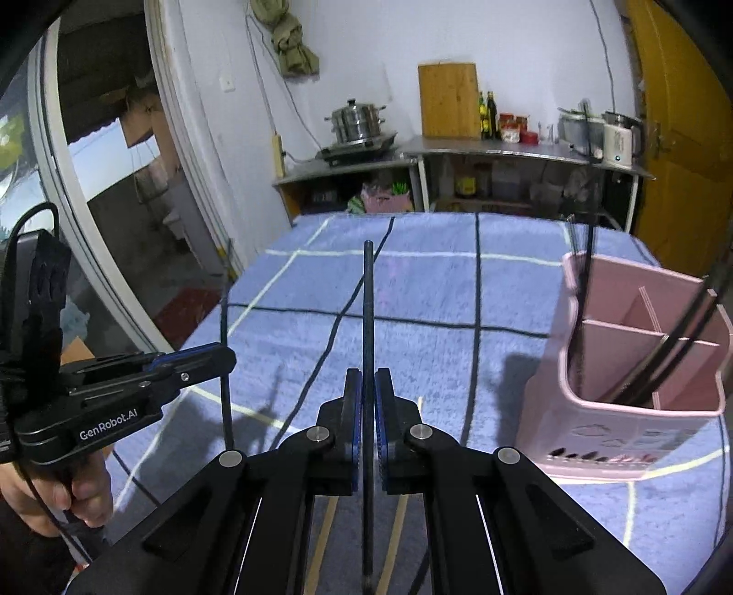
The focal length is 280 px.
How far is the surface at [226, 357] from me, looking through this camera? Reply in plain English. The surface at [226, 357] lies at roughly 15.9 cm from the camera.
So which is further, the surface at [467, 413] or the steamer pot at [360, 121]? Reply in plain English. Given the surface at [467, 413] and the steamer pot at [360, 121], the farther one from the lens is the steamer pot at [360, 121].
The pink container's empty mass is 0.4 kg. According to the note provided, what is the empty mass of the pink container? 0.4 kg
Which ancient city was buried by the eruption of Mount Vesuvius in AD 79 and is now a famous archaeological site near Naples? Pompeii
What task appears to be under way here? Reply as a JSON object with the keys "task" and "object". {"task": "picking up or placing sticks with a gripper", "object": "thin black stick"}
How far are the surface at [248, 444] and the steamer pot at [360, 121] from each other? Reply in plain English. The segment joining the surface at [248, 444] and the steamer pot at [360, 121] has a length of 134.1 cm.
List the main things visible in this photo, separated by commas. gripper jaws, black sticks, pink holder, blue cloth, pot, wooden board, bottles, door, hand
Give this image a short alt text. Gripper holding a black stick beside a pink holder
